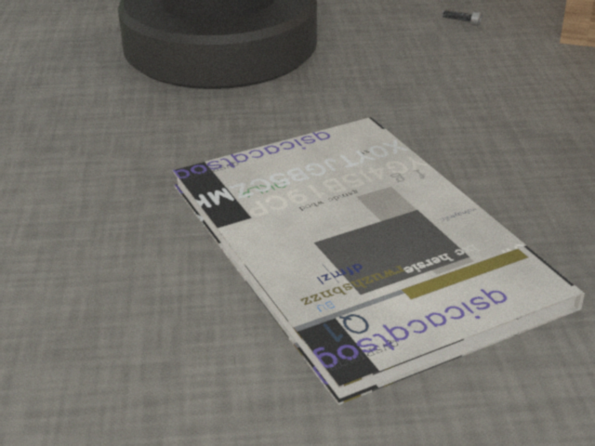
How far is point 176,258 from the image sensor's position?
0.43m

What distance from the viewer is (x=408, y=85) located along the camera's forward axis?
0.57m

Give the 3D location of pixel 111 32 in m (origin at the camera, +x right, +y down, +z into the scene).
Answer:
(-0.127, -0.130, 0.636)

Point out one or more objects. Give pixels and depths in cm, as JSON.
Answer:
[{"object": "bolt", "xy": [463, 17], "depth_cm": 63.9}]

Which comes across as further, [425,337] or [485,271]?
[485,271]

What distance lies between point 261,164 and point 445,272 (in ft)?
0.40

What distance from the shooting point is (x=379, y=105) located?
547mm

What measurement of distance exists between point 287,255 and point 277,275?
1.5cm

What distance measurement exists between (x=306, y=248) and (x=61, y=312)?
0.360ft

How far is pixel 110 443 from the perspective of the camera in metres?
0.34

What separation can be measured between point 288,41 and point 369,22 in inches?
4.03

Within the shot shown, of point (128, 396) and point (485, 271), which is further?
point (485, 271)

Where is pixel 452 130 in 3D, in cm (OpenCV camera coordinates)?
(8.7, -5.2, 52.2)

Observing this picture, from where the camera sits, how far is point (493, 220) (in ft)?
1.42

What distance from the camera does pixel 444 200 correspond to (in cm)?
44.7

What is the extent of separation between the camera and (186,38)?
0.55m

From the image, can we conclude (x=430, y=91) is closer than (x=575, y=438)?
No

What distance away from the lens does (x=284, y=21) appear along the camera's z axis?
22.09 inches
